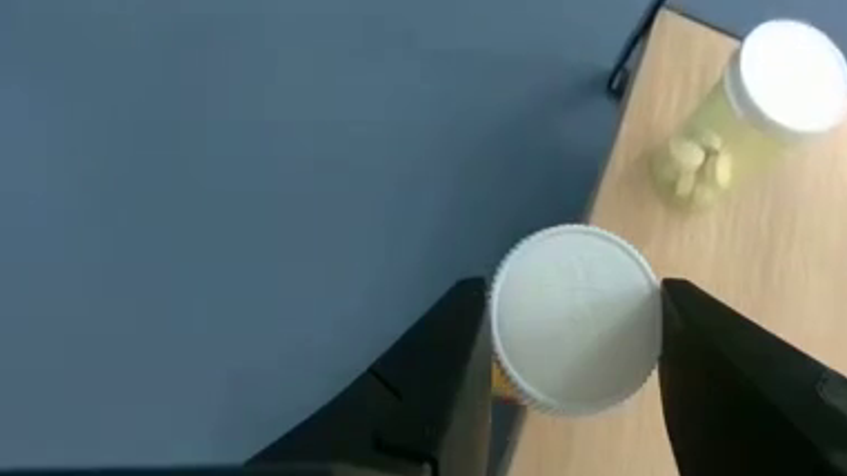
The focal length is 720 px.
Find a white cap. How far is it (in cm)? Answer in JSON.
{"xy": [574, 308], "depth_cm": 10.1}
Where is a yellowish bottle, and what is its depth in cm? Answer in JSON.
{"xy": [776, 103], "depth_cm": 14.9}
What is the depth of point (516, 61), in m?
0.27
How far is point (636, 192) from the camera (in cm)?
20.3
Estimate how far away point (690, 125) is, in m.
0.18
